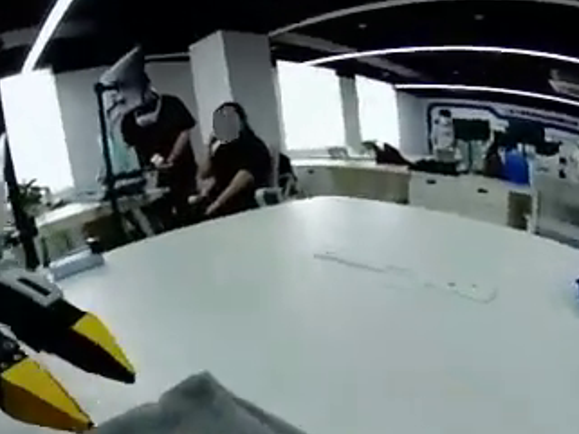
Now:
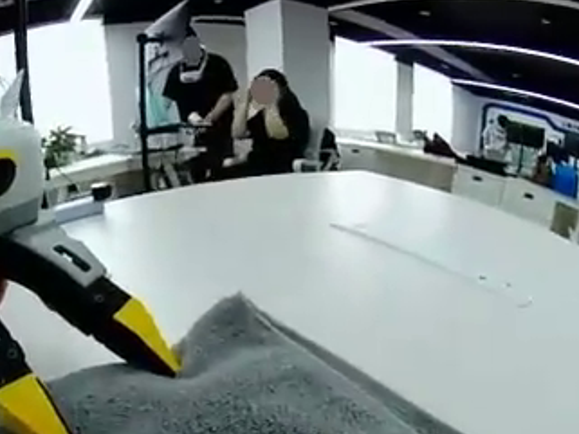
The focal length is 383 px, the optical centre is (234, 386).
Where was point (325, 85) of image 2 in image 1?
[273, 110]
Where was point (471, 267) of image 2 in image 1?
[436, 275]
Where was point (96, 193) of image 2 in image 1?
[90, 249]
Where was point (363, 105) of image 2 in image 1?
[311, 124]
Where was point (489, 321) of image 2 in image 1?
[456, 318]
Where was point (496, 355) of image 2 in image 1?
[465, 343]
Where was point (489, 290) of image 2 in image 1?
[454, 292]
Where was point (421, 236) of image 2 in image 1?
[390, 254]
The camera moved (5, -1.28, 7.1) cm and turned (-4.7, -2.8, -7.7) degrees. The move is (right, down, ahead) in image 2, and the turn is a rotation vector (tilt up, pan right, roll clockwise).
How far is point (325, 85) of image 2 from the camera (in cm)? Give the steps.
Match in image 1: (273, 110)
Lens distortion: too large to triangulate
Depth ≈ 332.7 cm
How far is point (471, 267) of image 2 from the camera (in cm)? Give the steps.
Match in image 1: (436, 275)
Lens distortion: too large to triangulate
Depth ≈ 37.4 cm
